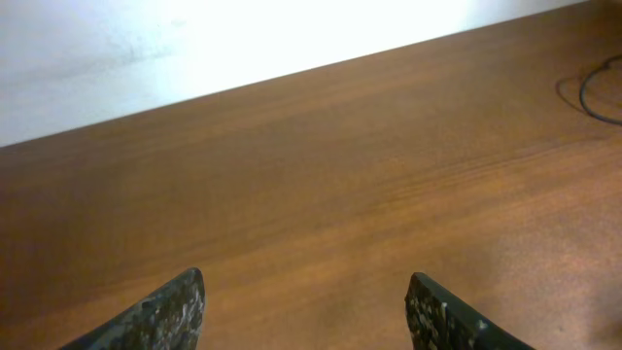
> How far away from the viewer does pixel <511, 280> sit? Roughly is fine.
426 millimeters
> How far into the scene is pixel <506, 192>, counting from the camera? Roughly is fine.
510 millimeters
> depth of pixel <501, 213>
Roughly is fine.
488 millimeters
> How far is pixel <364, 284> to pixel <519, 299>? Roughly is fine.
201 millimeters
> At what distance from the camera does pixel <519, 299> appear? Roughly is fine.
409 millimeters
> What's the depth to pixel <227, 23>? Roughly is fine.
640 millimeters
